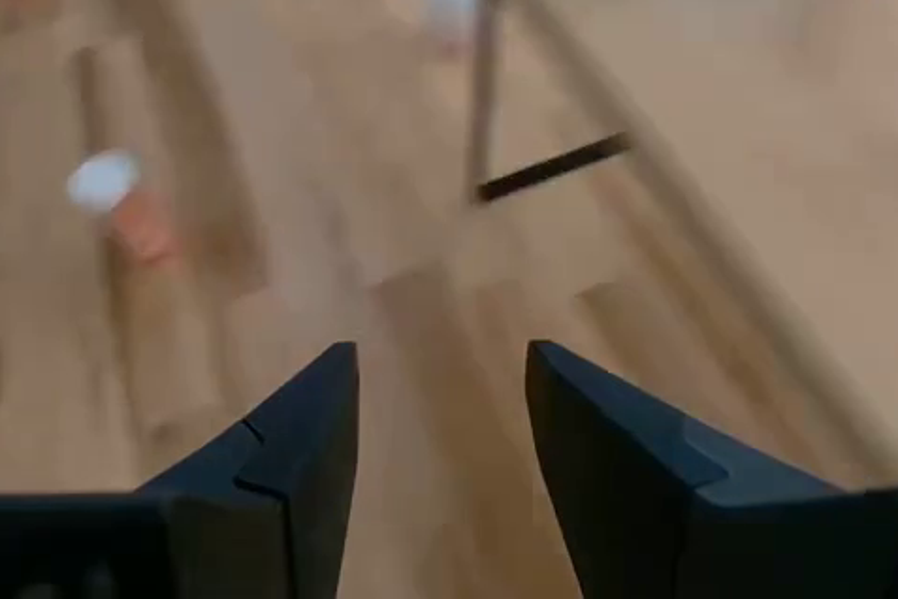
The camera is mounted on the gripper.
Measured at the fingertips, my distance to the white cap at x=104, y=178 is 23 centimetres.
